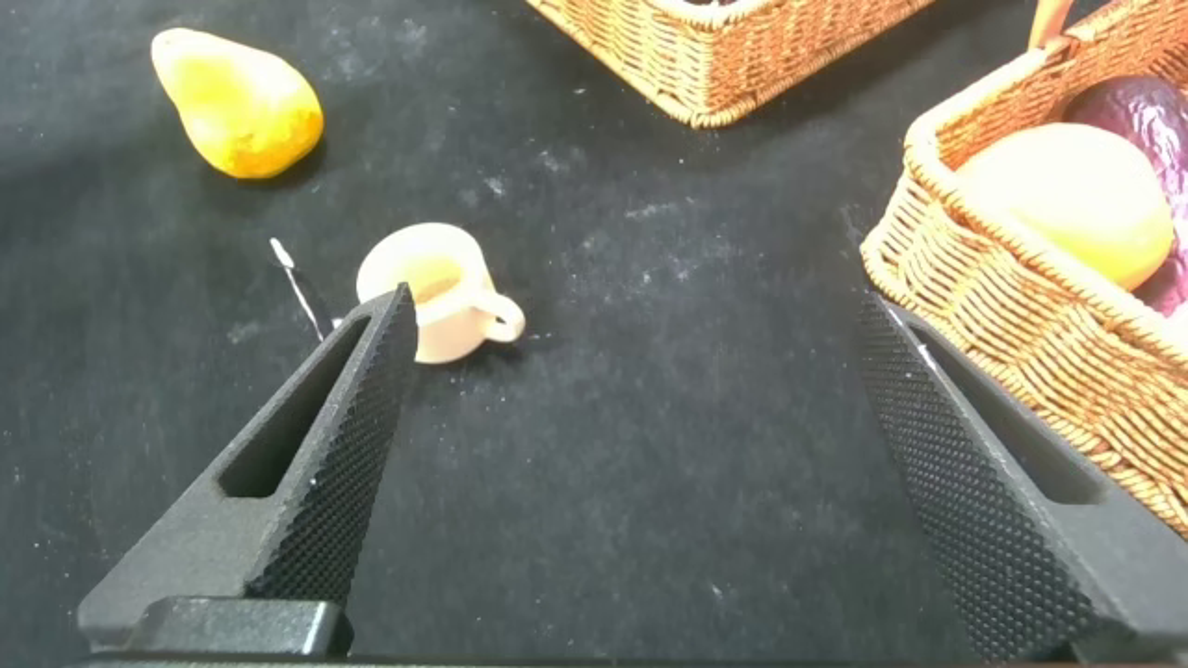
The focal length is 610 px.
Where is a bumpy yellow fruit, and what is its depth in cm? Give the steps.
Position in the image: (245, 99)
Endpoints: (183, 121), (290, 67)
Apparent size = sqrt((290 - 183)^2 + (121 - 67)^2) = 120 px
Real size ≈ 6.5 cm
Distance = focal length * real size / apparent size = 610 * 6.5 / 120 = 33.0 cm
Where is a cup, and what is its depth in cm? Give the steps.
Position in the image: (427, 256)
Endpoints: (393, 232), (470, 351)
Apparent size = sqrt((470 - 393)^2 + (351 - 232)^2) = 142 px
Real size ≈ 6.4 cm
Distance = focal length * real size / apparent size = 610 * 6.4 / 142 = 27.5 cm
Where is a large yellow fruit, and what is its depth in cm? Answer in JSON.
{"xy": [1062, 173], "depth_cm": 20.4}
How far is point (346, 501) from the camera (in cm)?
9.0
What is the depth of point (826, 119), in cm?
33.6
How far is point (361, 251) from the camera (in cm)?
32.3
